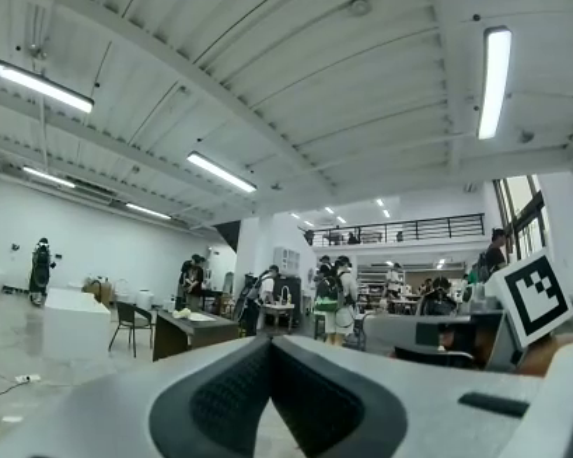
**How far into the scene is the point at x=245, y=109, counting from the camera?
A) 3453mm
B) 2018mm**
B

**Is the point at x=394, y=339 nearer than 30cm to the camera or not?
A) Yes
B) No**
A

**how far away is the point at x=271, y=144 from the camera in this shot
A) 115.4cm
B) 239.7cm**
B

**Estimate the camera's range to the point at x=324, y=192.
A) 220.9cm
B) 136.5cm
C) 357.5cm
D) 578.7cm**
C

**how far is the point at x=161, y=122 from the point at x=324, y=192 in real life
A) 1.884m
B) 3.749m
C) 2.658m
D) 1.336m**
C

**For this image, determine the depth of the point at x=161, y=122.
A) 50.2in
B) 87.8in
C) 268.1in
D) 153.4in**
B

